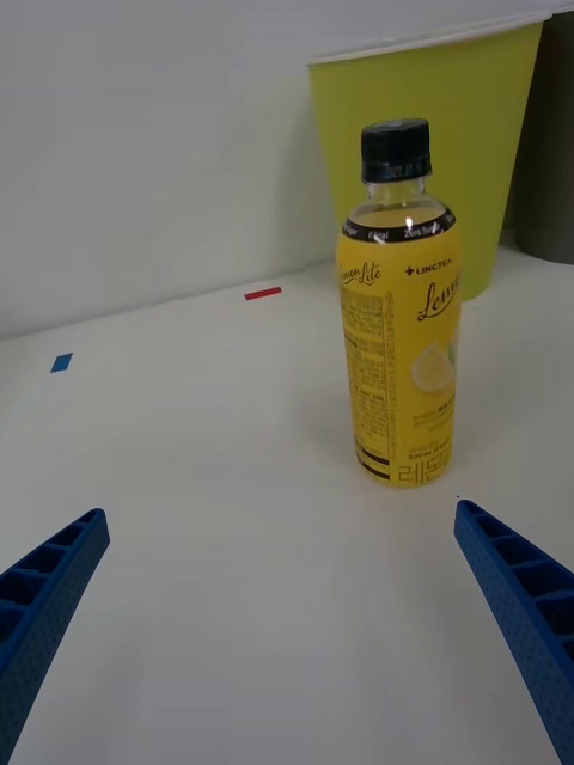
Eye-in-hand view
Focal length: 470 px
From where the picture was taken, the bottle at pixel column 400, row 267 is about 21.4 centimetres away.
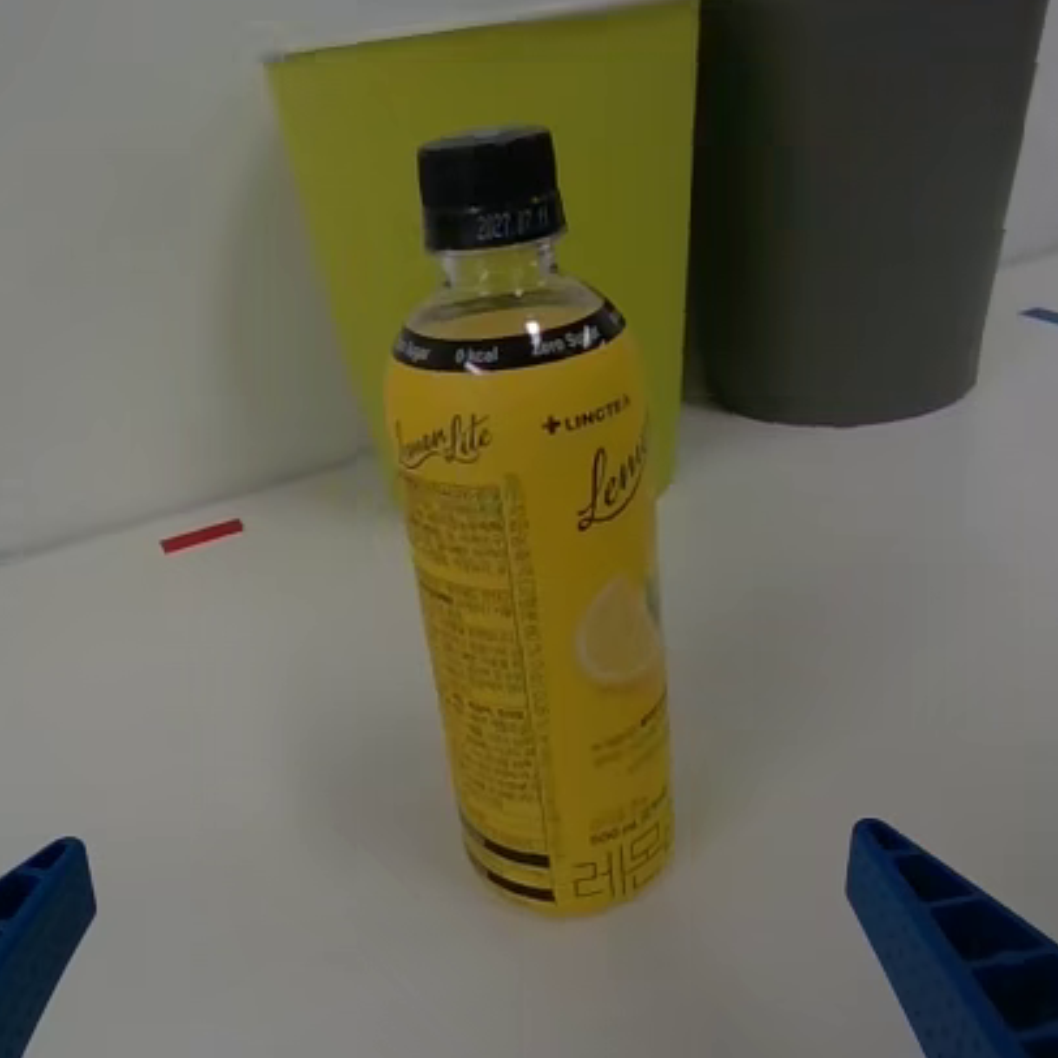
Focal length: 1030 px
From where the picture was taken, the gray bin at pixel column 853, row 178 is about 50.2 centimetres away.
